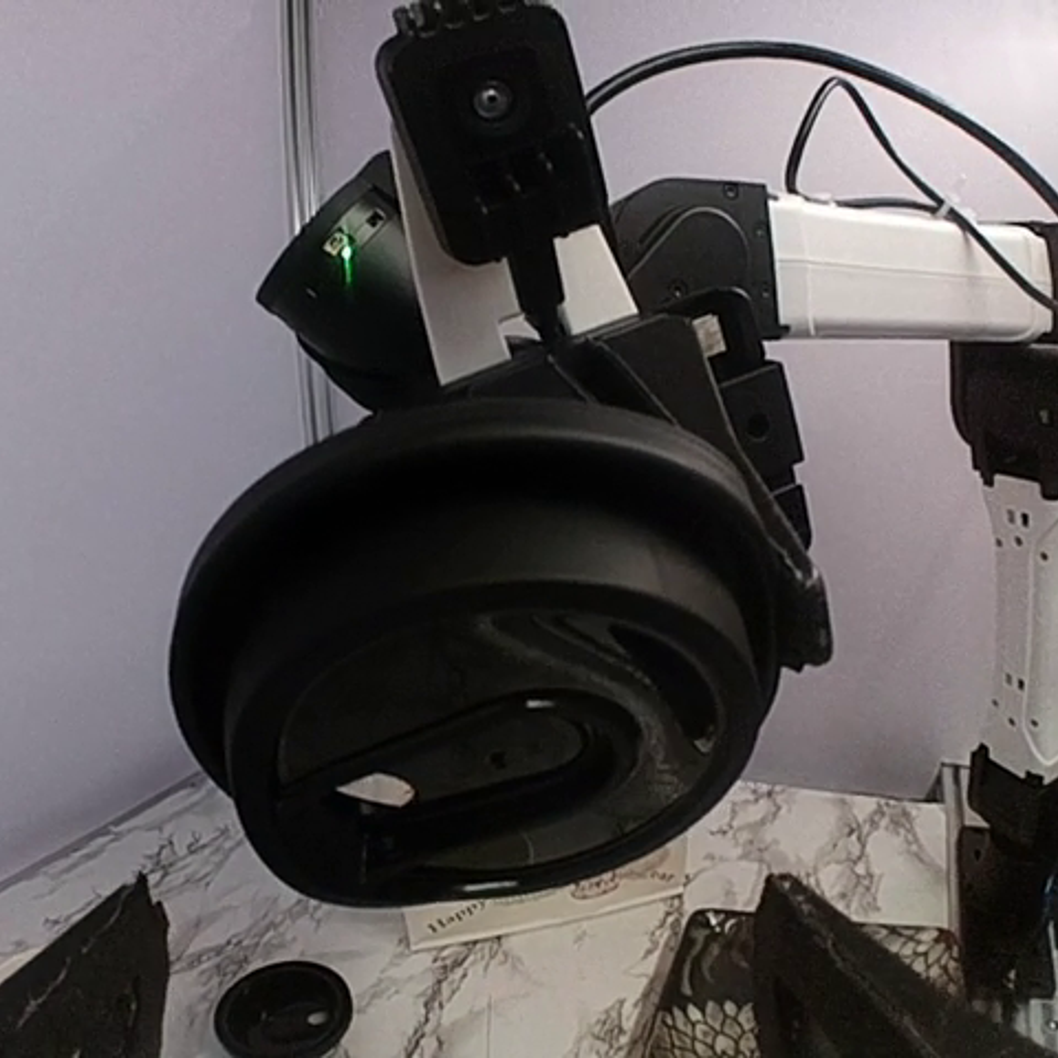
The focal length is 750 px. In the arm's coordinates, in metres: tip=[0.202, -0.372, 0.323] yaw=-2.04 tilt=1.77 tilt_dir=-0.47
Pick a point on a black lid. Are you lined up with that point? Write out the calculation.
Black lid: pixel (292, 1008)
Where the gripper would land if lowered straight down: (457, 931)
Gap right in the image ≈ -0.124 m
Gap up in the image ≈ 0.254 m (measured parallel to the ground, though from here the point appears below the landing spot)
Image right, in the arm's axes = (cos(yaw), sin(yaw)) = (cos(-2.04), sin(-2.04)) = (-0.452, -0.892)
Image up, in the arm's axes = (-sin(yaw), cos(yaw)) = (0.892, -0.452)
Move = gap right * image right + gap up * image up = -0.124 * (-0.452, -0.892) + 0.254 * (0.892, -0.452) = (0.283, -0.004) m
New position = tip + move = (0.202, -0.372) + (0.283, -0.004) = (0.485, -0.376) m
Distance to move = sqrt(0.283^2 + (-0.004)^2) = 0.283 m
Lined up (within 0.02 m)? 0.283 >= 0.02, so no
